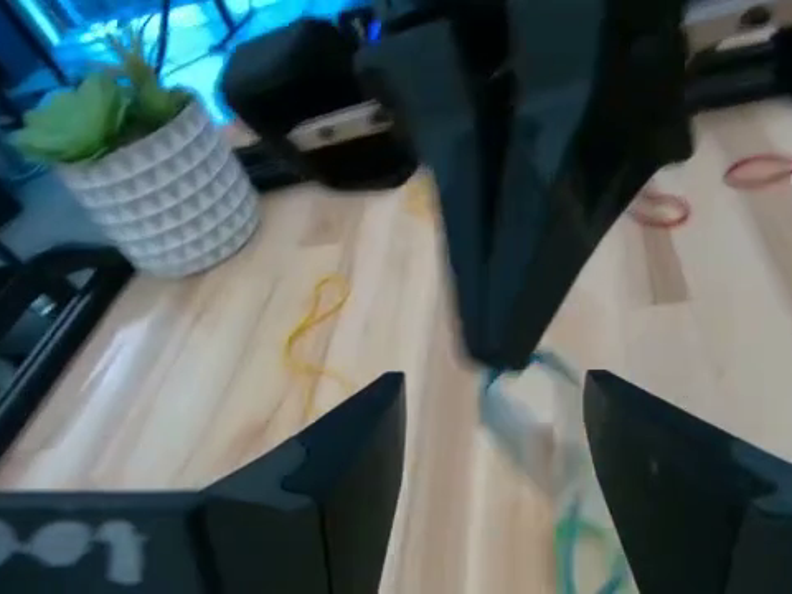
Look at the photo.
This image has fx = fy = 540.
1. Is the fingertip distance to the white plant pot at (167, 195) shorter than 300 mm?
Nope
